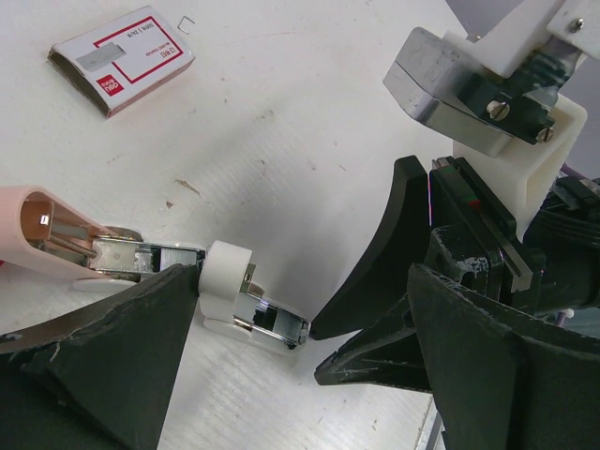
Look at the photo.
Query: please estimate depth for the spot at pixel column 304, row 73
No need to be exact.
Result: 30cm
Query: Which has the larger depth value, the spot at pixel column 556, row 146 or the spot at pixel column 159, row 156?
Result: The spot at pixel column 159, row 156
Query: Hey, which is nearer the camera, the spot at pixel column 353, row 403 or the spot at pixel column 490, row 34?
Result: The spot at pixel column 490, row 34
